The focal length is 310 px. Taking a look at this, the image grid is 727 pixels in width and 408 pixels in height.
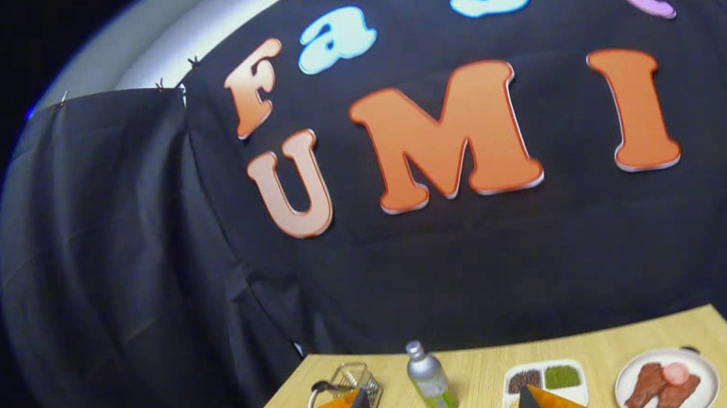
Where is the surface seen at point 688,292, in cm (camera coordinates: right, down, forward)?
(70.6, 17.7, 36.6)

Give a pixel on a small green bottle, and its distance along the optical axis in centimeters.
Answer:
[431,378], 41.3 centimeters

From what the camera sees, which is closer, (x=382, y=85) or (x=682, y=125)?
(x=682, y=125)

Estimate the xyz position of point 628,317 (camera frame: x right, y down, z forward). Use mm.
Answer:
(599, 272, 462)

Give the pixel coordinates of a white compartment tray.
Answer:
[546,383]

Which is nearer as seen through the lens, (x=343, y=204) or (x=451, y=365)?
(x=451, y=365)

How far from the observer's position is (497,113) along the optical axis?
1.663 ft

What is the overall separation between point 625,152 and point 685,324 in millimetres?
476

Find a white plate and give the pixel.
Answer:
(701, 406)

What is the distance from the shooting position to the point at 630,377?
0.295 m

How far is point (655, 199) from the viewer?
38.5 centimetres

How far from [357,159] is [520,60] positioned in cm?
41.9

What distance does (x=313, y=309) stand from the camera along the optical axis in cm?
107.1

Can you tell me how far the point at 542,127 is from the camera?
47.3 cm

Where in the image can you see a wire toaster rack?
(355, 379)

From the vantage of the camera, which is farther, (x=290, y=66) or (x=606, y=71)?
(x=290, y=66)

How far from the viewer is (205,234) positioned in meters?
1.054

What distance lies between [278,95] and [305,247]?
50.9cm

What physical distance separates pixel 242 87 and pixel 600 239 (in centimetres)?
104.4

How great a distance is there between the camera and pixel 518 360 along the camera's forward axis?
0.514m

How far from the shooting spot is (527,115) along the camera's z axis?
1.577 ft
